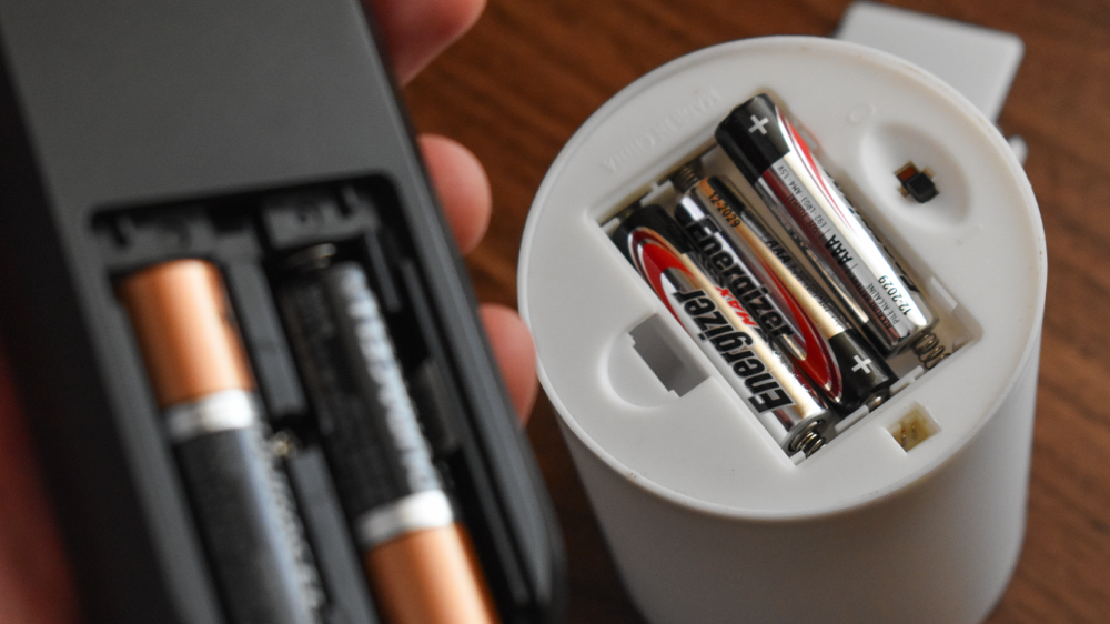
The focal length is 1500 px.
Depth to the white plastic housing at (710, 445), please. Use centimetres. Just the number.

20.5

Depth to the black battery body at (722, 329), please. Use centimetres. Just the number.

21.3

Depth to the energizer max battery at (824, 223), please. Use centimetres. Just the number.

21.2

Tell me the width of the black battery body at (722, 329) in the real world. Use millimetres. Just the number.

9

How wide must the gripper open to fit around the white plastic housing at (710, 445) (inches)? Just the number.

3.2

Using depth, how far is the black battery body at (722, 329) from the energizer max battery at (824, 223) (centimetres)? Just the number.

2.1

